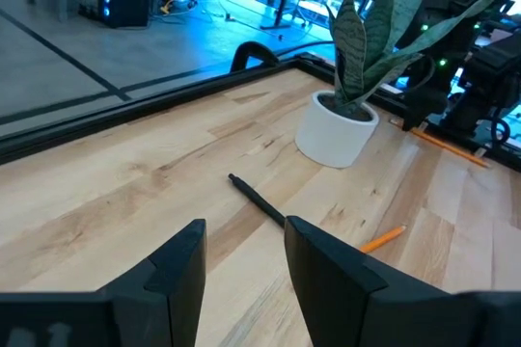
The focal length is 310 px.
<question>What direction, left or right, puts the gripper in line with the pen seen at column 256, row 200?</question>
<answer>Right</answer>
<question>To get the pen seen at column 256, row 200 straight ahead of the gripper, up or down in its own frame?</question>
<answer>Down</answer>
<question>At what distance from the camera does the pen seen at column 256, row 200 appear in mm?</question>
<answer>352 mm</answer>
